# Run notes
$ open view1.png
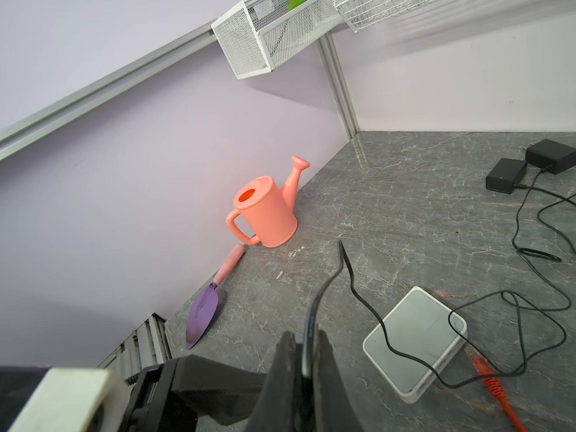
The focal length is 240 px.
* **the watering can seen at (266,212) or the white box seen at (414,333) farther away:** the watering can
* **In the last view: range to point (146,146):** 0.489 m
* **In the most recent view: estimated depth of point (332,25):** 0.466 m
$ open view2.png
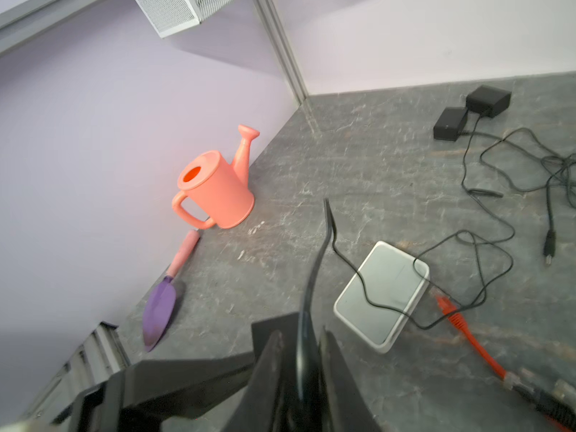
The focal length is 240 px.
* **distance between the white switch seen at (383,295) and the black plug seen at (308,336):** 0.215 m
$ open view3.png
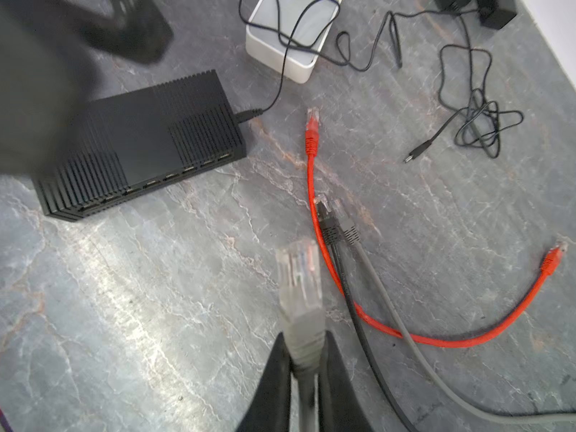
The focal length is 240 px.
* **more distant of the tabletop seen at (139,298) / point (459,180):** point (459,180)
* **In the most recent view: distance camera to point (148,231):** 0.202 m
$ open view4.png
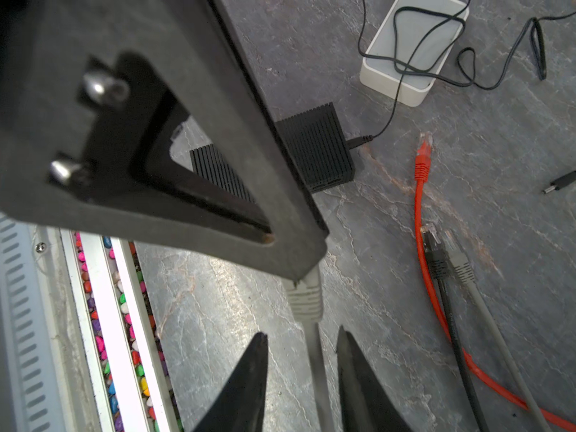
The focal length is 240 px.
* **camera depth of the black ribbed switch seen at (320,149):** 0.213 m
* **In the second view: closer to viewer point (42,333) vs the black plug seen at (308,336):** the black plug seen at (308,336)
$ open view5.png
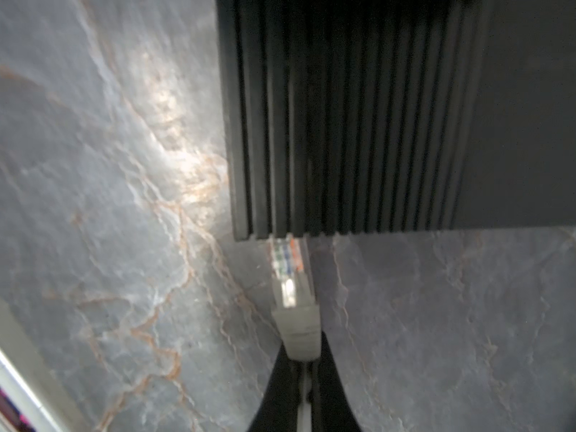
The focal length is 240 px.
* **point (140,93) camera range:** 0.068 m
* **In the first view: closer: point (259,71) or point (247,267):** point (259,71)
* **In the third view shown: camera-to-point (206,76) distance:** 0.201 m
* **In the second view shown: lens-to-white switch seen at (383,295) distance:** 0.273 m
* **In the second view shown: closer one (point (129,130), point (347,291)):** point (347,291)
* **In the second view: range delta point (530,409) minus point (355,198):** -0.209 m
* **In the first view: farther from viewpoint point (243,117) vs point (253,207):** point (243,117)
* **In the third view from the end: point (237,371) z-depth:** 0.200 m
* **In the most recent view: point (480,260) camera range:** 0.089 m
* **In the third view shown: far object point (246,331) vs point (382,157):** point (382,157)
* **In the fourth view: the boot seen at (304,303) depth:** 0.082 m
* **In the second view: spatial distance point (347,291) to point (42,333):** 0.535 m
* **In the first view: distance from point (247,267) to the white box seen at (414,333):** 0.352 m
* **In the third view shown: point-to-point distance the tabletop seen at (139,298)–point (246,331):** 0.084 m
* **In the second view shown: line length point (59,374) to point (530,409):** 0.690 m
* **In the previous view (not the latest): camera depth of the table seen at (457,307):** 0.200 m
